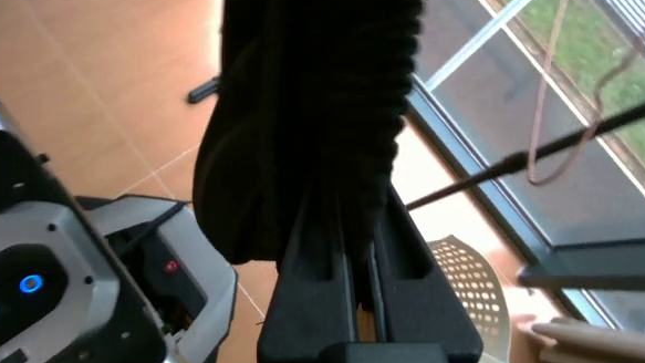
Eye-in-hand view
distance from the surface at (37, 312) to the surface at (77, 151) is roughly 1.01 metres
distance from the surface at (533, 228) to the surface at (413, 141) is roughly 0.58 metres
distance from the surface at (159, 42) to the surface at (582, 293) is roughly 1.85 metres
